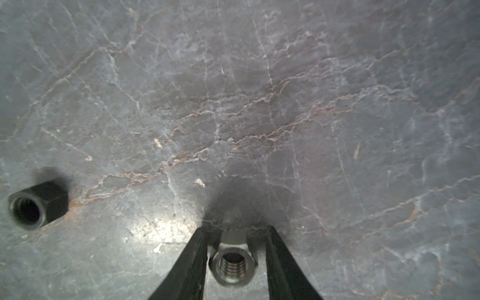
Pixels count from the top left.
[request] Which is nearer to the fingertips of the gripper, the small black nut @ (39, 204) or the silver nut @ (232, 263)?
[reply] silver nut
